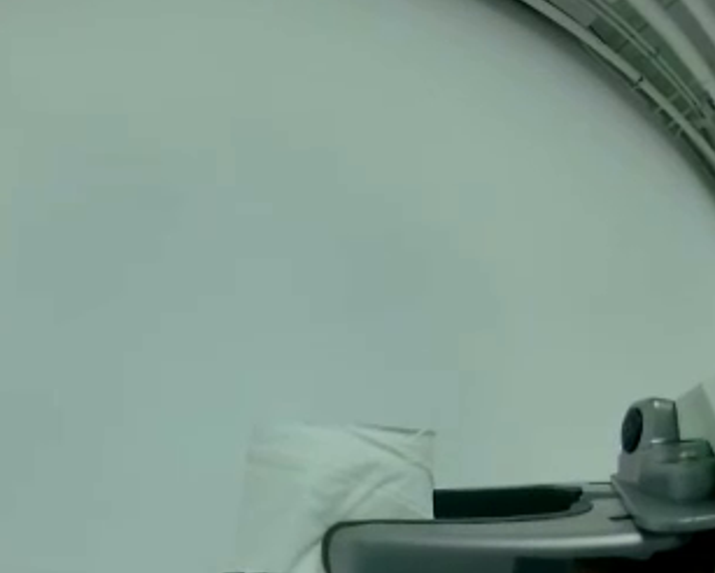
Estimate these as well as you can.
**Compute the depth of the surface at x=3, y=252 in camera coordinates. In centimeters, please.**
Roughly 26.7 centimeters

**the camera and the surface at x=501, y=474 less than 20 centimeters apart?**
No

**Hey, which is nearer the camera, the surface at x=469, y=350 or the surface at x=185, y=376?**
The surface at x=185, y=376

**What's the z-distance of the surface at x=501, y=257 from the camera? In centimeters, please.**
Roughly 54.4 centimeters

